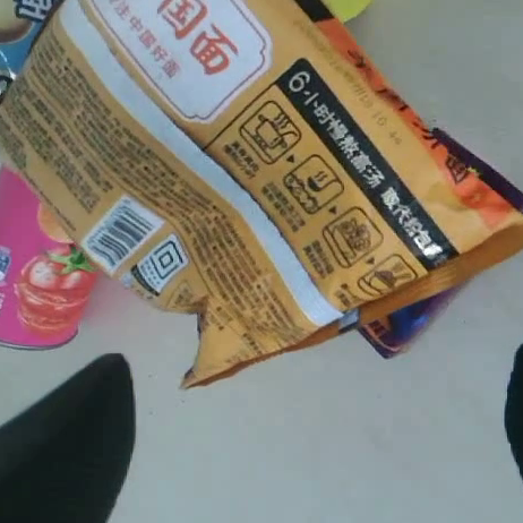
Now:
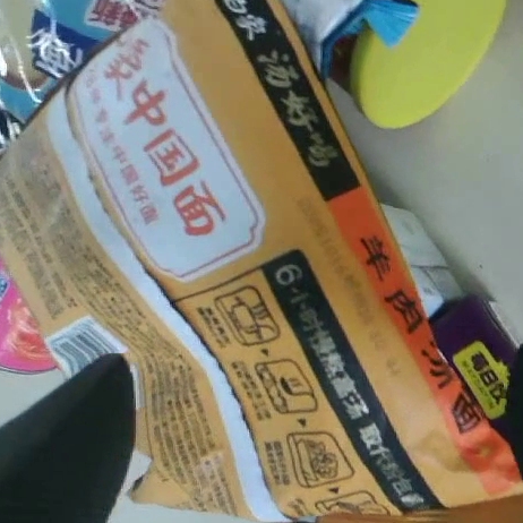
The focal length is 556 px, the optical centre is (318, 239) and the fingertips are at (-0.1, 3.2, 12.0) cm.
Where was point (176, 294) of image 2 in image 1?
[204, 139]
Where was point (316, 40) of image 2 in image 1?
out of view
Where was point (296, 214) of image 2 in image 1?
[295, 31]
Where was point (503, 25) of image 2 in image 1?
out of view
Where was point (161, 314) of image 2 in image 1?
[193, 165]
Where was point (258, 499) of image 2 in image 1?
[309, 301]
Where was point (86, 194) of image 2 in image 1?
[110, 69]
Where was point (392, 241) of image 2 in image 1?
[368, 58]
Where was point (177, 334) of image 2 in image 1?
[209, 182]
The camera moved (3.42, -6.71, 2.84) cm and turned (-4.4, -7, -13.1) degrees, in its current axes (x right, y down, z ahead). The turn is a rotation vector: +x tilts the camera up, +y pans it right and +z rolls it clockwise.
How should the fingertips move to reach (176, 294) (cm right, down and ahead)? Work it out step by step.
Same point in image 1: (204, 139)
Lens distortion: small
Without the rotation = (204, 139) rotated by (4.4, 7, 13.1) degrees = (302, 81)
Shift in y = 81 − 294 = -213 px
Pixels from centre = 81 − 239 = -158 px
Depth = (focal length × move down − pixels from centre × move ahead) / shift = (556 × (-6.71) − (-158) × 2.84) / (-213) = (-3730.76 − (-448.72)) / (-213) = -3282.04 / (-213) = 15.4 cm
Right of the camera = (x − centre x) × depth / focal length = (176 − 318) × 15.4 / 556 = -3.9 cm
Down from the camera = (y − centre y) × depth / focal length = (294 − 239) × 15.4 / 556 = 1.5 cm
Offset = (right, down, depth) − fingertips = (-3.9, 1.5, 15.4) − (-0.1, 3.2, 12.0) = (-3.8, -1.7, 3.4) cm
Between the fingers? no
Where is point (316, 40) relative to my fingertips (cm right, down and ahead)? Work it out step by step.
Same point in image 1: out of view, so can't triangulate
Estimated depth ≈ 14.7 cm
Right of the camera = (x − centre x) × depth / focal length = (316 − 318) × 14.7 / 556 = -0.1 cm
Down from the camera = (y − centre y) × depth / focal length = (40 − 239) × 14.7 / 556 = -5.3 cm
Offset = (right, down, depth) − fingertips = (-0.1, -5.3, 14.7) − (-0.1, 3.2, 12.0) = (0.0, -8.5, 2.7) cm
Between the fingers? no
